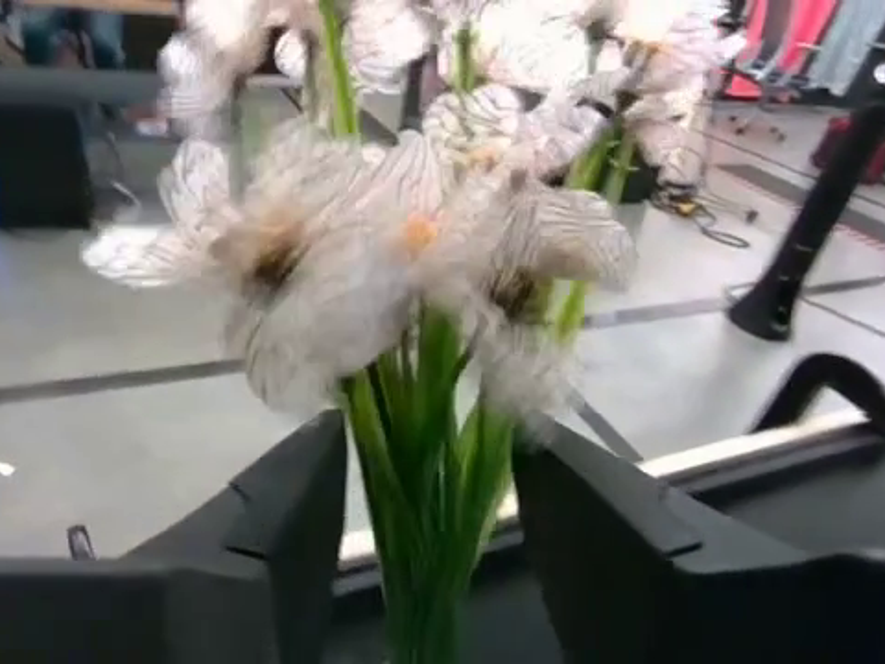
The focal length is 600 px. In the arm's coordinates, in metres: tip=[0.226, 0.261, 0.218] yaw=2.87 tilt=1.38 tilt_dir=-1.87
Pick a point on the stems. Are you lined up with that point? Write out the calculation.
Stems: pixel (423, 460)
Going straight down, the gripper lands at: (437, 441)
Gap right in the picture: about -0.003 m
Gap up in the picture: about -0.004 m
Picture right, in the arm's axes = (cos(yaw), sin(yaw)) = (cos(2.87), sin(2.87)) = (-0.963, 0.268)
Picture up, in the arm's axes = (-sin(yaw), cos(yaw)) = (-0.268, -0.963)
Move = gap right * picture right + gap up * picture up = -0.003 * (-0.963, 0.268) + (-0.004) * (-0.268, -0.963) = (0.004, 0.003) m
Goal = tip + move = (0.226, 0.261) + (0.004, 0.003) = (0.230, 0.264) m
Length of the move = sqrt(0.004^2 + 0.003^2) = 0.005 m
Lined up (within 0.02 m)? 0.005 < 0.02, so yes
